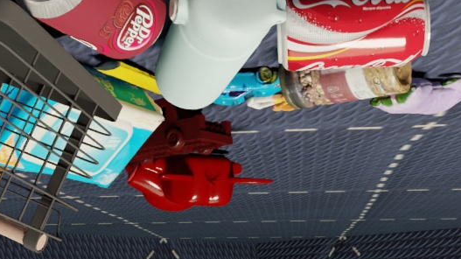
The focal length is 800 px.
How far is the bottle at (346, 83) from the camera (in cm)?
72.5
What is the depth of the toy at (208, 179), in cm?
109.6
